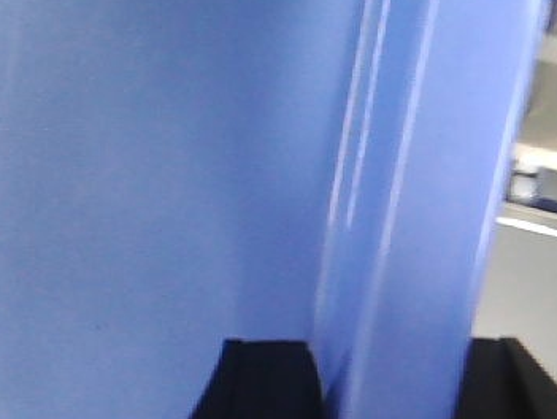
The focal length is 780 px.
Any glossy light periwinkle-blue plastic tray in view? yes
